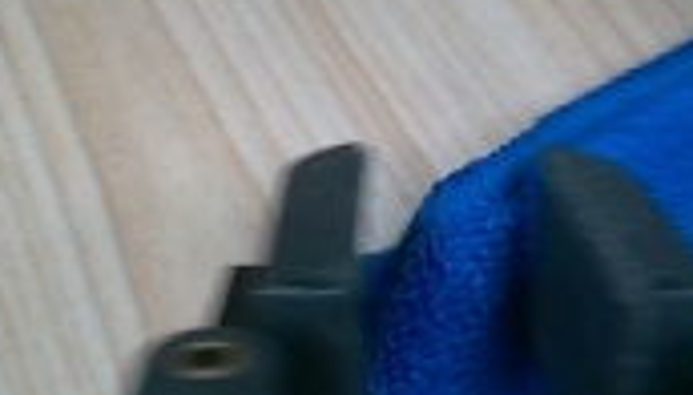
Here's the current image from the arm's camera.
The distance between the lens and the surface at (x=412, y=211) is 0.101 m.
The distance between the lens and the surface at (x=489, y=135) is 0.124 m.
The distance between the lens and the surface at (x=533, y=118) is 0.124 m.
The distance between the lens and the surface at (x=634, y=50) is 0.130 m.
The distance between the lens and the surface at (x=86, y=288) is 0.115 m.
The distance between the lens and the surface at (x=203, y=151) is 0.124 m.
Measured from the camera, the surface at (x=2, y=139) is 0.125 m away.
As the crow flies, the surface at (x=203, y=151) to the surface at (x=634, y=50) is 0.066 m.
